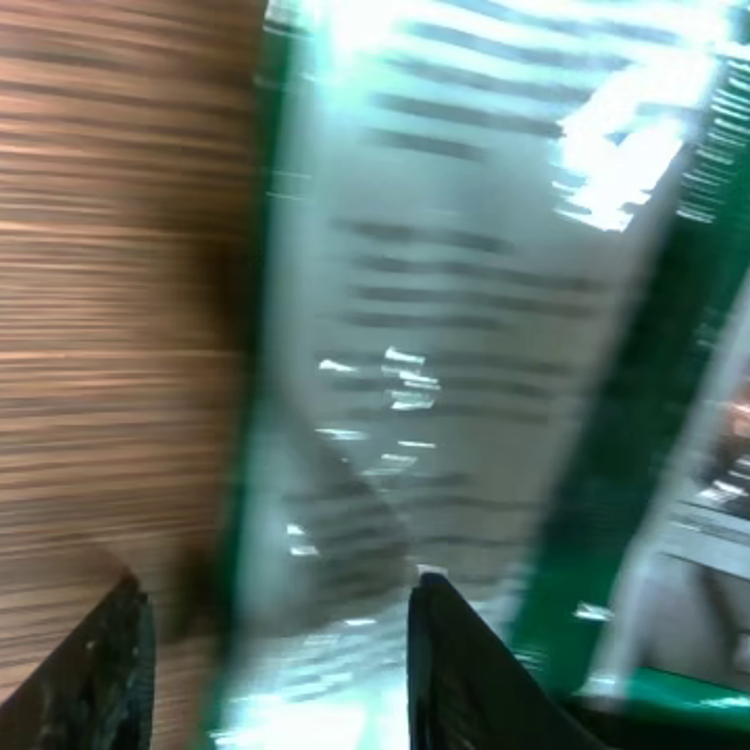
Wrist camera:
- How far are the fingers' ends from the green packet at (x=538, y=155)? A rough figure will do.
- 7 centimeters
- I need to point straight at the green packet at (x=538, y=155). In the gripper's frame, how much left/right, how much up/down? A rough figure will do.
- 3 centimeters to the right, then 6 centimeters up
